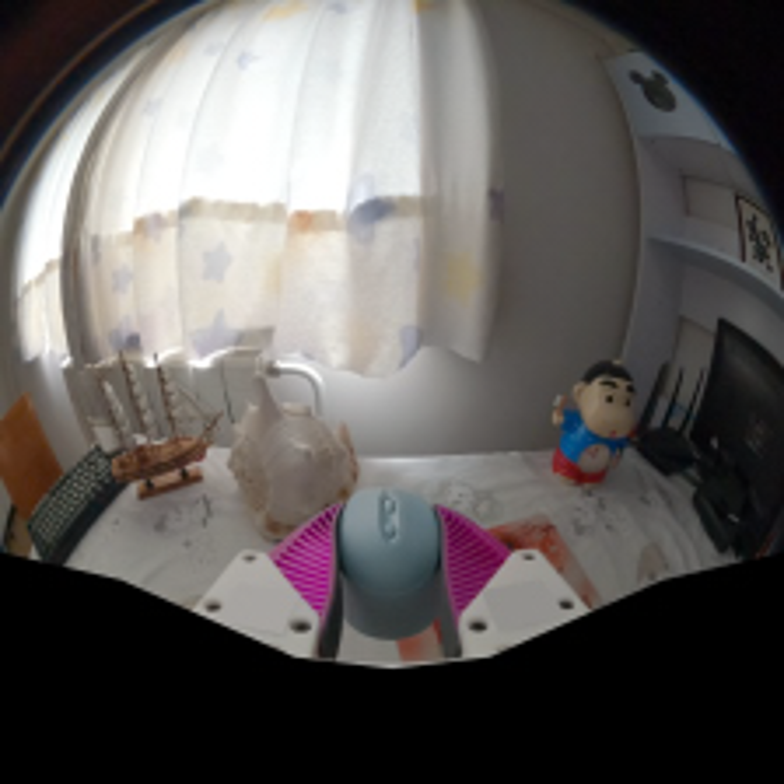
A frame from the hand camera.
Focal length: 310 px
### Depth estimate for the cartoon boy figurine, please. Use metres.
0.405

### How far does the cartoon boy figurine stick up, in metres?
0.209

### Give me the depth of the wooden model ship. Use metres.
0.339

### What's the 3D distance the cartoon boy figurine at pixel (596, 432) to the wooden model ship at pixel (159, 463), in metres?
0.671

